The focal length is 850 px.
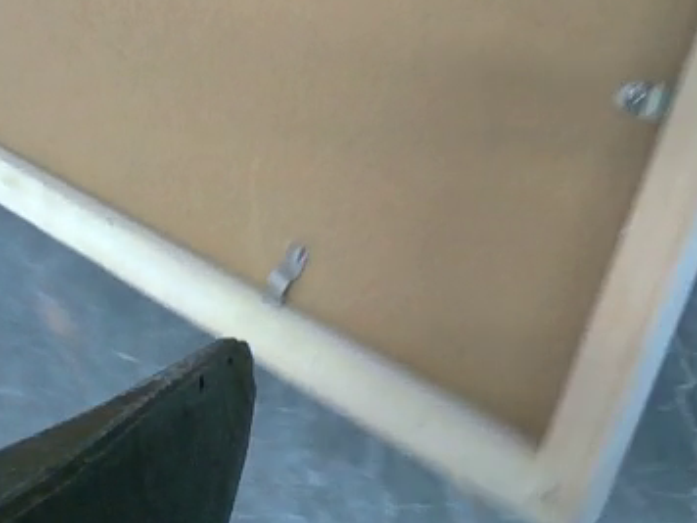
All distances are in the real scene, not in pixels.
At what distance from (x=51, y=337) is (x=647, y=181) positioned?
0.266 metres

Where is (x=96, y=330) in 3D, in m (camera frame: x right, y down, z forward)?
(-0.098, 0.027, 0.363)

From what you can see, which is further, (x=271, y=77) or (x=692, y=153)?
(x=271, y=77)

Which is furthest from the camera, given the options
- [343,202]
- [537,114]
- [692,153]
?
[343,202]

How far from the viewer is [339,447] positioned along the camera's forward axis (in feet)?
1.039

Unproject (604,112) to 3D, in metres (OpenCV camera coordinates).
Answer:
(0.063, -0.037, 0.203)

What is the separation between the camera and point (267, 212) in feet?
0.906

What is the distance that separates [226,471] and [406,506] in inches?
7.09

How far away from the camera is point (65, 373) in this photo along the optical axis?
0.372 metres

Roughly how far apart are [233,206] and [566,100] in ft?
0.396

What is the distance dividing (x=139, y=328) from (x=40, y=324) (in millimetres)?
50

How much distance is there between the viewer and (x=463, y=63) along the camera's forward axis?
22.9 cm

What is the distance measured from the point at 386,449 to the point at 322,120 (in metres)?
0.122

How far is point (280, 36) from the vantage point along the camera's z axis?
27.2 cm

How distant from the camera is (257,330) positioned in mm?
272

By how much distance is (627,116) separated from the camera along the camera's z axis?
199 millimetres

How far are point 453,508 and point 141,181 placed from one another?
157mm

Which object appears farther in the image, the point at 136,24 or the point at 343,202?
the point at 136,24

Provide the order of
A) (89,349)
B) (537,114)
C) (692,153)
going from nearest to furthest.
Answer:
1. (692,153)
2. (537,114)
3. (89,349)

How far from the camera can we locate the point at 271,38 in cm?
27.4

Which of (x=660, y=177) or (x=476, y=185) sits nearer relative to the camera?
(x=660, y=177)

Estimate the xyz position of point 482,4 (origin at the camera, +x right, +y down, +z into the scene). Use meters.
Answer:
(0.036, -0.069, 0.225)

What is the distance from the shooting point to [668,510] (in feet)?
0.861
